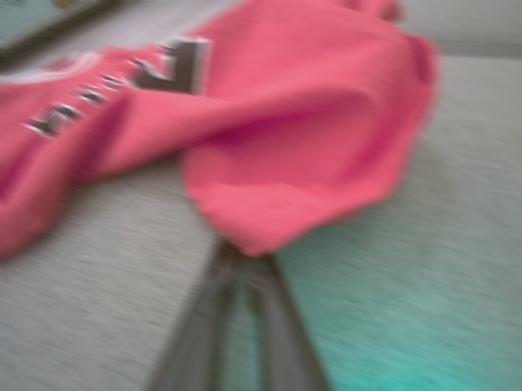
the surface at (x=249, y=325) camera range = 0.084 meters
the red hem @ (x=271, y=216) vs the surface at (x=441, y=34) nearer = the red hem @ (x=271, y=216)
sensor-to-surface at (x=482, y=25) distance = 0.351 meters
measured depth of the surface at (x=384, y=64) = 0.107 meters
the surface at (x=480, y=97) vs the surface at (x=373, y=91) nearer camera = the surface at (x=373, y=91)
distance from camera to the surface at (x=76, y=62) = 0.223 meters
